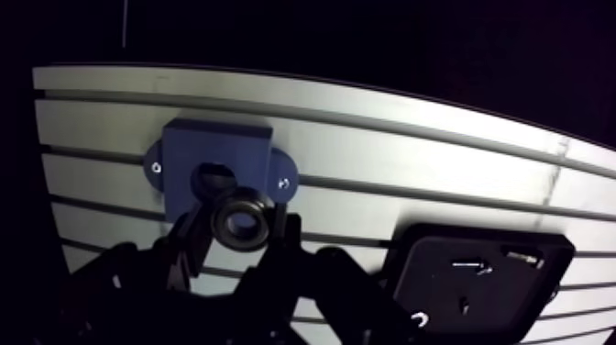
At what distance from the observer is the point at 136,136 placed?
249mm

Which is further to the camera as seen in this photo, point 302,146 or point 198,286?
point 198,286

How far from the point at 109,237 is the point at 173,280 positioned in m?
0.219

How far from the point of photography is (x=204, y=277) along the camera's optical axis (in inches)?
12.04

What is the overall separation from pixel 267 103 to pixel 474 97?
0.157m

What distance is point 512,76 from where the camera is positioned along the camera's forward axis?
0.768 feet

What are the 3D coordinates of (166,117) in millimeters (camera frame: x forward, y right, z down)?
(244, -102, -48)

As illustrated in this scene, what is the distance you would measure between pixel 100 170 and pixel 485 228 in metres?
0.340

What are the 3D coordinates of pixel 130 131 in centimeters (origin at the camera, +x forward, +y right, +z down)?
(24.7, -13.5, -3.9)

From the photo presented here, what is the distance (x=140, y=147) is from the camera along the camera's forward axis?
25.3cm

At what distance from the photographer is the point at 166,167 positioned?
0.766 feet

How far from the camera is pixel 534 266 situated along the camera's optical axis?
0.929 feet

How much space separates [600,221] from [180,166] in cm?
42.5

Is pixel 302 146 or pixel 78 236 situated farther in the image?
pixel 78 236

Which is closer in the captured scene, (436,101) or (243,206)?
(243,206)

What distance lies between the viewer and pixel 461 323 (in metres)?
0.333

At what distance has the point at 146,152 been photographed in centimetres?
24.5
